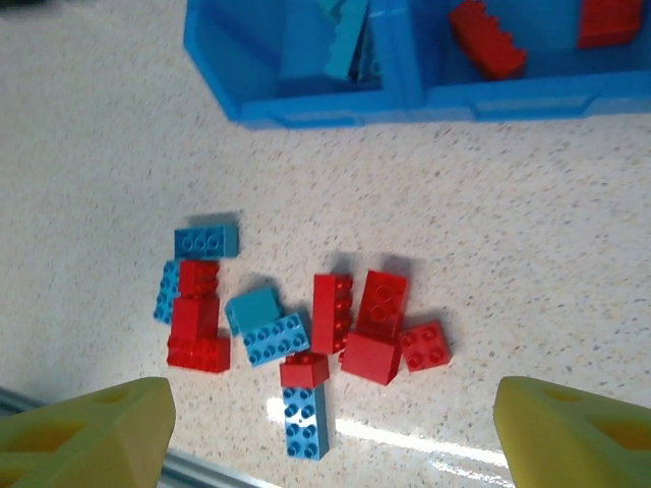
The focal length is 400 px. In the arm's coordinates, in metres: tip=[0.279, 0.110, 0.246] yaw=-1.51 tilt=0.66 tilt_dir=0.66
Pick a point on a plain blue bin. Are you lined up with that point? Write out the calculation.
Plain blue bin: at (305, 107)
Spot straight below the gripper: (453, 311)
Gap right in the picture ≈ -0.099 m
Gap up in the picture ≈ 0.158 m
Picture right, in the arm's axes = (cos(yaw), sin(yaw)) = (cos(-1.51), sin(-1.51)) = (0.061, -0.998)
Picture up, in the arm's axes = (-sin(yaw), cos(yaw)) = (0.998, 0.061)
Move = gap right * picture right + gap up * picture up = -0.099 * (0.061, -0.998) + 0.158 * (0.998, 0.061) = (0.152, 0.108) m
New position = tip + move = (0.279, 0.110) + (0.152, 0.108) = (0.431, 0.218) m
Length of the move = sqrt(0.152^2 + 0.108^2) = 0.186 m
Lined up (within 0.02 m)? 0.186 >= 0.02, so no
